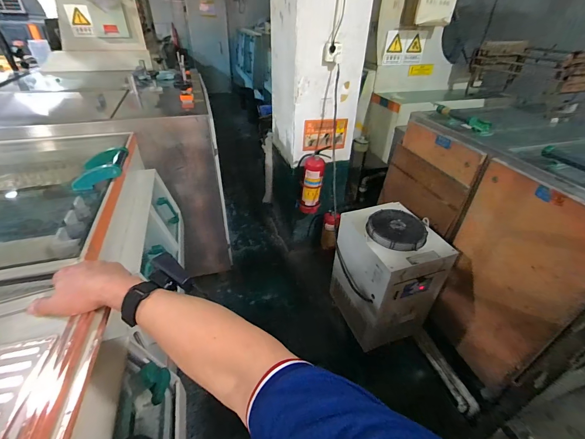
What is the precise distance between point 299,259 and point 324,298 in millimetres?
355

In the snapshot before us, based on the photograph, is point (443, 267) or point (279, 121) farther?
point (279, 121)

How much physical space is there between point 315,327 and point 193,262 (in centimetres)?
96.5

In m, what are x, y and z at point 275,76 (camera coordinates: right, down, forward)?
(-0.122, -0.992, 1.992)

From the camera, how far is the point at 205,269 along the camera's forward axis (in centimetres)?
201.5

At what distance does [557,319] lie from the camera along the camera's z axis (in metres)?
1.17

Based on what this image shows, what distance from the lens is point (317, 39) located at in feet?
5.04

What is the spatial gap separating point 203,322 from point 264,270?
1922 mm

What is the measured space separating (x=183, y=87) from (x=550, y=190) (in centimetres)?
176.0

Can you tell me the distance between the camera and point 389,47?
192.4 cm

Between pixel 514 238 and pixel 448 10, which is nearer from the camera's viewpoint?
pixel 514 238

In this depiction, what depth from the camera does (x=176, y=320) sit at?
0.36m

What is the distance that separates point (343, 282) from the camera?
1686 millimetres

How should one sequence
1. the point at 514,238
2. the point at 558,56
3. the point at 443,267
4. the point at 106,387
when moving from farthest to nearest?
the point at 558,56 > the point at 443,267 > the point at 514,238 > the point at 106,387

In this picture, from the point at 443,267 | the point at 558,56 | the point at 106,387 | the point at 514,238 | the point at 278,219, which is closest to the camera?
the point at 106,387

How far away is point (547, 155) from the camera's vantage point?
42.08 inches

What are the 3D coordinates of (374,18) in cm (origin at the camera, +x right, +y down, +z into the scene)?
(52.5, -129.7, 184.7)

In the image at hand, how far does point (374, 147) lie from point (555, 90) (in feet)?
3.37

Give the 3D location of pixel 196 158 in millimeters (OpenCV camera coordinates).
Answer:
(-547, -346, 1624)

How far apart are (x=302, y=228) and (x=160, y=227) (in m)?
1.29

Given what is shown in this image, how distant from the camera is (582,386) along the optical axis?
84.9 centimetres

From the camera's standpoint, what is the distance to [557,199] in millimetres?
1037

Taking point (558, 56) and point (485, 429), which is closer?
point (485, 429)
